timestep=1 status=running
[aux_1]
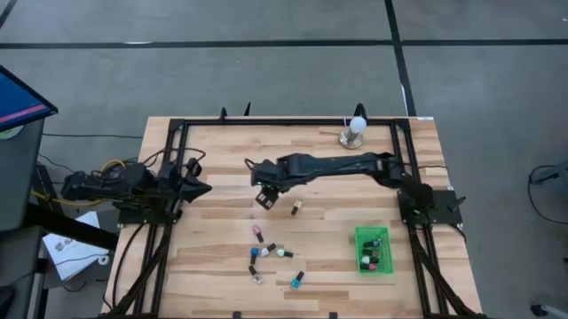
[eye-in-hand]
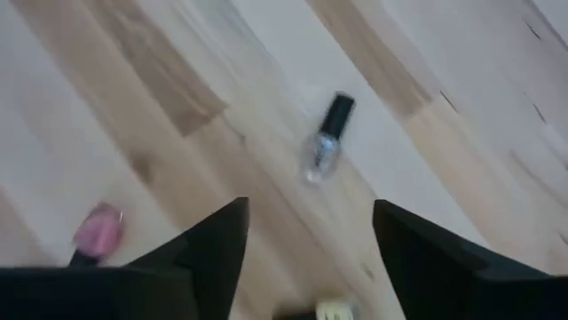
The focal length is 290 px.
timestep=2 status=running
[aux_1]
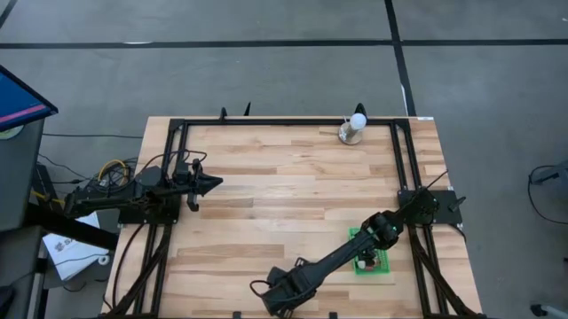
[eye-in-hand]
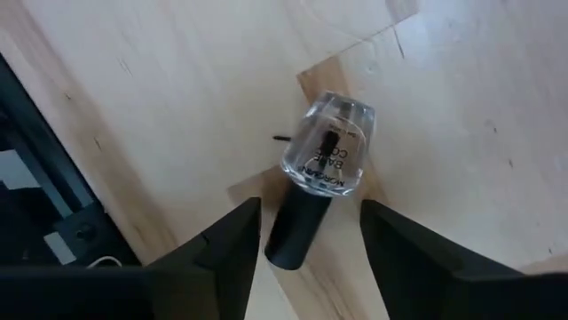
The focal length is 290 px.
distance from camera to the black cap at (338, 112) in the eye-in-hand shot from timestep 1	20 cm
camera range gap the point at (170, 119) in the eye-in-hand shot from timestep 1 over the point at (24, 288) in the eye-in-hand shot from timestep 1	18 cm
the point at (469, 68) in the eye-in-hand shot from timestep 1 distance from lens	21 cm
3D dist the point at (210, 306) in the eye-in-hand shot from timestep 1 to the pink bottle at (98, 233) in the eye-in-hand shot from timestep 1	17 cm
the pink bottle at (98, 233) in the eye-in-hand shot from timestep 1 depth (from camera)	20 cm
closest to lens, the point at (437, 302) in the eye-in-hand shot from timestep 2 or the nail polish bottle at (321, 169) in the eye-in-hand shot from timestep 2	the point at (437, 302) in the eye-in-hand shot from timestep 2
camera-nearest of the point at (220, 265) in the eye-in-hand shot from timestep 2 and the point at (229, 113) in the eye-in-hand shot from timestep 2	the point at (220, 265) in the eye-in-hand shot from timestep 2
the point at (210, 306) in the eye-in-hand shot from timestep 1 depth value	7 cm
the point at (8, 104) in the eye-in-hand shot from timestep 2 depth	10 cm
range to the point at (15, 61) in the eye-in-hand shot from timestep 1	22 cm
